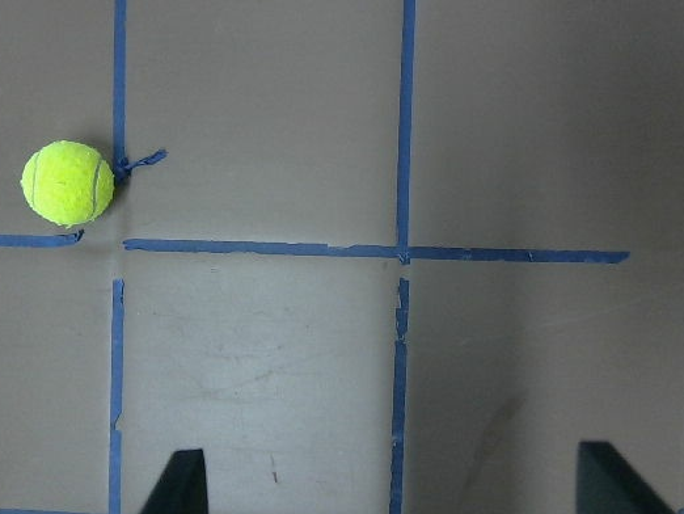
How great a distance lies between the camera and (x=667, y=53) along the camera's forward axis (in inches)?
19.02

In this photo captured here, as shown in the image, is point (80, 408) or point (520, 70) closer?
point (520, 70)

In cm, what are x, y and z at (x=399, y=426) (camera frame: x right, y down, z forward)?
(4.8, 14.2, 51.2)

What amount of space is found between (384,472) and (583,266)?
0.782ft

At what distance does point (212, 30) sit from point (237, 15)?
0.024 meters

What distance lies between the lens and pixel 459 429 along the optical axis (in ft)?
1.674

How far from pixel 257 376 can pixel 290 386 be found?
1.13 inches

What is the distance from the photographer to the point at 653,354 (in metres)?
0.500

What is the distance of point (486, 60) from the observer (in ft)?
1.606

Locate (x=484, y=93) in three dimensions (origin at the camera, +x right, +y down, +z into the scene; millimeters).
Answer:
(116, -133, 491)

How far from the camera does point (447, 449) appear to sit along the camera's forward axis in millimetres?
512

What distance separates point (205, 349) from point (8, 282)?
0.178 metres

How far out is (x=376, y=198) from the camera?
500 millimetres

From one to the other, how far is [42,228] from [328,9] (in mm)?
302

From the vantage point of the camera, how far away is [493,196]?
1.629 ft

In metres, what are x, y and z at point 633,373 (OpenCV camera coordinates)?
(0.240, 0.096, 0.502)

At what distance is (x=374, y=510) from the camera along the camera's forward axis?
518mm

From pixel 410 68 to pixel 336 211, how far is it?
0.132 meters

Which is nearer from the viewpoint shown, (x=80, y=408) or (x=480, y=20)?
(x=480, y=20)

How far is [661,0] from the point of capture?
0.480 metres
